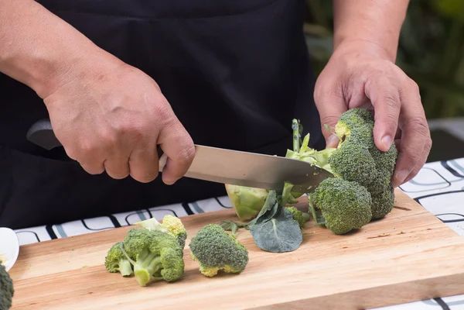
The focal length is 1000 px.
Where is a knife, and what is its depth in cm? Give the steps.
Pixel: (223, 166)
Opposite edges: (26, 136), (332, 175)
Size in pixels = √((332 − 26)² + (175 − 136)²) = 308 px
Actual size ≈ 29.4 cm
Distance = focal length × actual size ÷ size in pixels = 1000 × 29.4 ÷ 308 = 95.5 cm
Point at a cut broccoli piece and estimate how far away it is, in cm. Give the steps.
Pixel: (153, 255)
Opposite edges: (126, 235), (182, 275)
Size in pixels = √((182 − 126)² + (275 − 235)²) = 69 px
Actual size ≈ 5.9 cm
Distance = focal length × actual size ÷ size in pixels = 1000 × 5.9 ÷ 69 = 85.5 cm
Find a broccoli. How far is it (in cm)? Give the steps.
Pixel: (357, 159)
Opposite edges: (335, 126), (394, 201)
Size in pixels = √((394 − 335)² + (201 − 126)²) = 95 px
Actual size ≈ 9.0 cm
Distance = focal length × actual size ÷ size in pixels = 1000 × 9.0 ÷ 95 = 94.7 cm
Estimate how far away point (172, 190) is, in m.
1.069
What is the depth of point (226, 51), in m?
1.024
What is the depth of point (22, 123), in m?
1.004
